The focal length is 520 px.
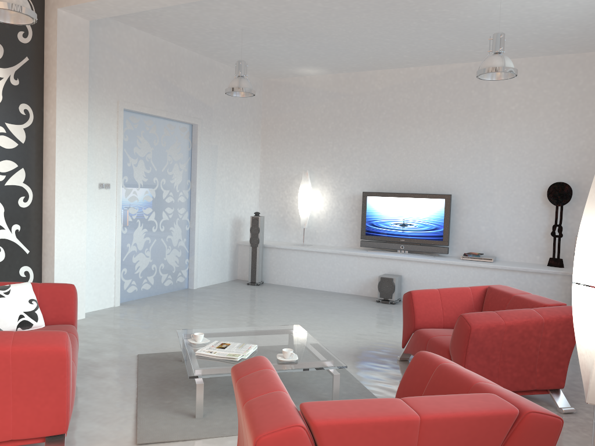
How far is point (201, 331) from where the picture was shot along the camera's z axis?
4.38 metres

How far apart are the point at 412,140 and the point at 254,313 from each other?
367 cm

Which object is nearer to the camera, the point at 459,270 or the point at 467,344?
the point at 467,344

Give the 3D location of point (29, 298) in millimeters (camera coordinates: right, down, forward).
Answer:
(-2053, 576, 3945)

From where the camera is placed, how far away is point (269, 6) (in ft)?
18.3

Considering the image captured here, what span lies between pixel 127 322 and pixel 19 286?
6.19 feet

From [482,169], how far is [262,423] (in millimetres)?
6543

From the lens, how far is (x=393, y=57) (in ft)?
24.3

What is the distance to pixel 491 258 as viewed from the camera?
23.5 ft

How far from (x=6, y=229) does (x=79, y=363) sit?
1.76 meters

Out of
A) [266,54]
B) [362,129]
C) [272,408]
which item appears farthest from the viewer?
[362,129]

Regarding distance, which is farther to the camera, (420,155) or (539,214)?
(420,155)

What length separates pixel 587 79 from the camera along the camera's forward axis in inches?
269

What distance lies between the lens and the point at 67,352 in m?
2.74

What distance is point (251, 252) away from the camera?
326 inches

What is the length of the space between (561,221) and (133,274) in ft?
18.7

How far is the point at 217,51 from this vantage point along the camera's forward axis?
7.45 meters

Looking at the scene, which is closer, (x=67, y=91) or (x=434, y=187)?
(x=67, y=91)

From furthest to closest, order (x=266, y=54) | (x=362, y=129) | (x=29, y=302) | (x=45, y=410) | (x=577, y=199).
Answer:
1. (x=362, y=129)
2. (x=266, y=54)
3. (x=577, y=199)
4. (x=29, y=302)
5. (x=45, y=410)

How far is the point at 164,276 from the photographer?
289 inches

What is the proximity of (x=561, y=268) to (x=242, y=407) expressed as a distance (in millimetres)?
6021

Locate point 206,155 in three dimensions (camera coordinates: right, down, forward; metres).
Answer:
(-1.39, -1.03, 7.89)

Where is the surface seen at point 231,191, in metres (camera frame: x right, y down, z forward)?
(-1.09, -0.52, 8.52)
